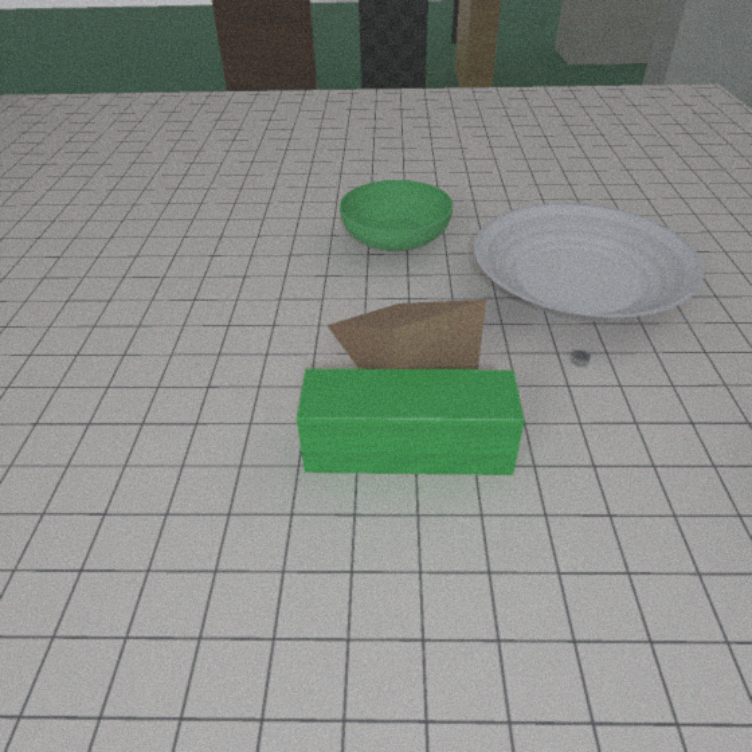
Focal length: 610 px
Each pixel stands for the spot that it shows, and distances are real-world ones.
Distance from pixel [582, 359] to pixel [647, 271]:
11 cm
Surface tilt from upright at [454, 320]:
0°
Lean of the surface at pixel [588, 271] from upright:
90°
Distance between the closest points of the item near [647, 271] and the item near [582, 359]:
2 cm
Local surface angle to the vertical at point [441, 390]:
90°
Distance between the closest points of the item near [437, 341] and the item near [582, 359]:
6 cm
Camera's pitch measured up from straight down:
48°
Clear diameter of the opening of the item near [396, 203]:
8 cm
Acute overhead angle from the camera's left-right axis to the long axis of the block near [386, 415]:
2°
